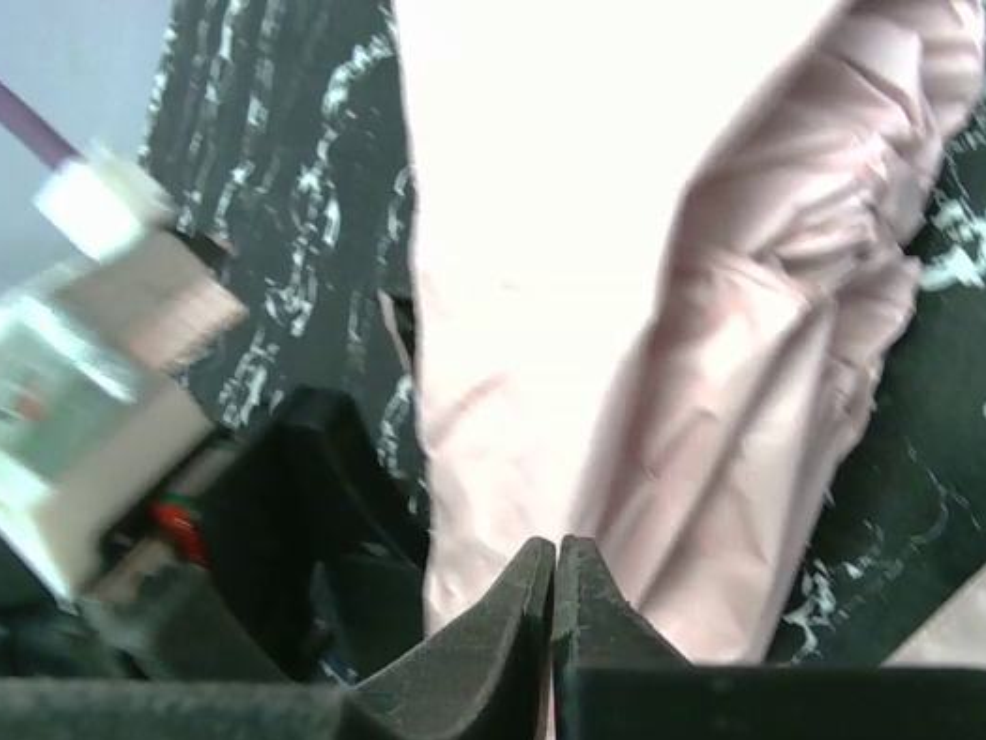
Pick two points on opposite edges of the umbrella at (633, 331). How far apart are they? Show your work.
Physical size ≈ 13.9 cm
Endpoints: (419, 331), (902, 331)
Size in pixels = 902 - 419 = 483 px
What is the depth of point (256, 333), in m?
0.483
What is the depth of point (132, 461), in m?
0.181
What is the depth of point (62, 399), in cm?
16.1
